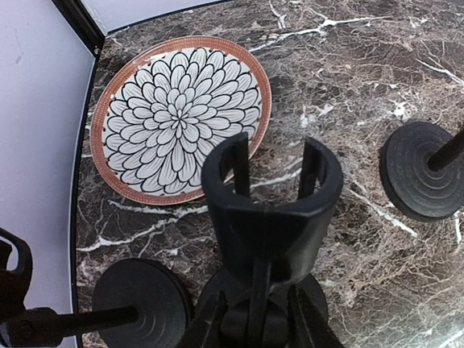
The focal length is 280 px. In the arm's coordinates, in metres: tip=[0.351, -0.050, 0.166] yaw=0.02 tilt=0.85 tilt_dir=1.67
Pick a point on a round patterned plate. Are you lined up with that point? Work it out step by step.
Round patterned plate: pixel (194, 92)
Where the gripper would land if lowered straight down: (257, 302)
Gap right in the image ~ -0.083 m
Gap up in the image ~ 0.208 m
Image right, in the arm's axes = (cos(yaw), sin(yaw)) = (cos(0.02), sin(0.02)) = (1.000, 0.020)
Image up, in the arm's axes = (-sin(yaw), cos(yaw)) = (-0.020, 1.000)
Move = gap right * image right + gap up * image up = -0.083 * (1.000, 0.020) + 0.208 * (-0.020, 1.000) = (-0.087, 0.206) m
Goal = tip + move = (0.351, -0.050) + (-0.087, 0.206) = (0.264, 0.156) m
Length of the move = sqrt((-0.087)**2 + 0.206**2) = 0.224 m
Lined up (within 0.02 m)? 0.224 >= 0.02, so no
